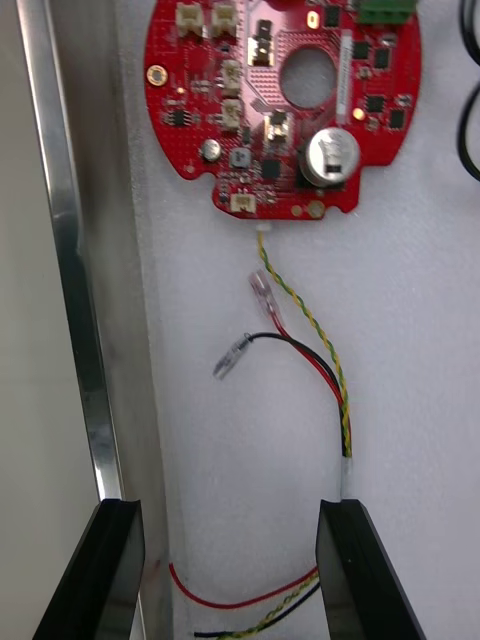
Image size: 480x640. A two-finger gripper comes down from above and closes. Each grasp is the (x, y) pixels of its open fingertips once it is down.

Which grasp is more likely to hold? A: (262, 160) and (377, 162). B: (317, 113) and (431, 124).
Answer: A

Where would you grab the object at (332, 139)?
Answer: [[293, 107], [347, 214]]

